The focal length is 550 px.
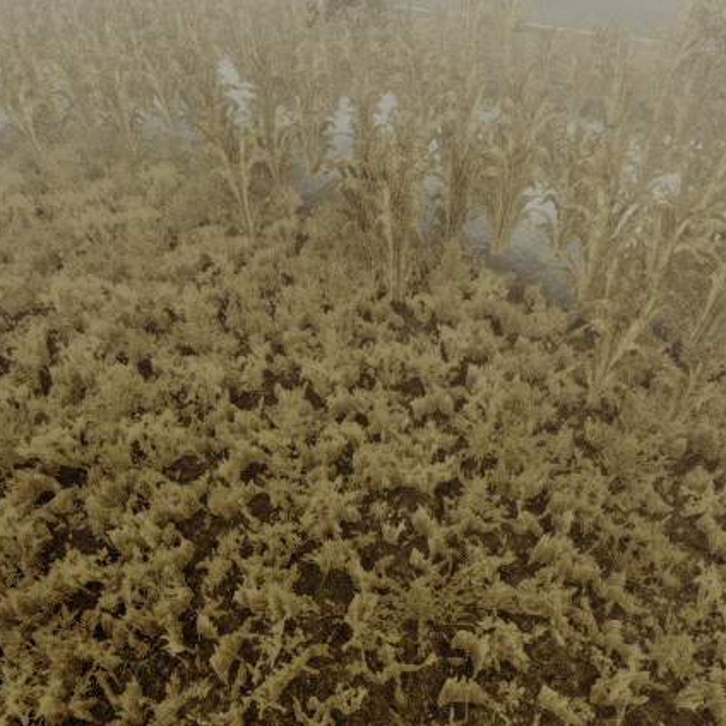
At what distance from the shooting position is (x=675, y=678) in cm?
427

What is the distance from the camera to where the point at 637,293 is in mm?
6640

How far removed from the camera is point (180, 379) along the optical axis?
6.05m

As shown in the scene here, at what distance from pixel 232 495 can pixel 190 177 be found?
587cm

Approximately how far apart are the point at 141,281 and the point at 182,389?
2076 millimetres

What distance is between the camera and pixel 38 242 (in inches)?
314

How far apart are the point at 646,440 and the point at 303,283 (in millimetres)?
4449

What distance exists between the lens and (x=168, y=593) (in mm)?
4521

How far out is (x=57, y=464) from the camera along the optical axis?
560 cm

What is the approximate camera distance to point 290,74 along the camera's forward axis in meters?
10.7

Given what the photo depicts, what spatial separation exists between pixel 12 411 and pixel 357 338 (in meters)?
3.68

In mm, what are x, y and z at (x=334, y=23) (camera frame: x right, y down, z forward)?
(-573, -7067, 11093)

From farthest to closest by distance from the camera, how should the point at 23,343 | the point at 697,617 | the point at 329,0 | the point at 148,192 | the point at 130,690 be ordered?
the point at 329,0
the point at 148,192
the point at 23,343
the point at 697,617
the point at 130,690

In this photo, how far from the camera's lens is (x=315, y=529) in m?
4.92

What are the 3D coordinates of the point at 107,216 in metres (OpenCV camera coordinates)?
(-3.84, -2.22, 8.25)

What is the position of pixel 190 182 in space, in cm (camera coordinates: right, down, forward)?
(-281, -298, 893)

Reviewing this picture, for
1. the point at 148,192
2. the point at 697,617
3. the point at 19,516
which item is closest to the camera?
the point at 697,617

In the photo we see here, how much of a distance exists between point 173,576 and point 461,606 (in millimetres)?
2371

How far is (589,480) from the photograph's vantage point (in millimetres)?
4851

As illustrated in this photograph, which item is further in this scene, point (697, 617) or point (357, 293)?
point (357, 293)

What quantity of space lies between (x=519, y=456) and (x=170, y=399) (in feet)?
12.2

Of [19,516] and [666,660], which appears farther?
[19,516]
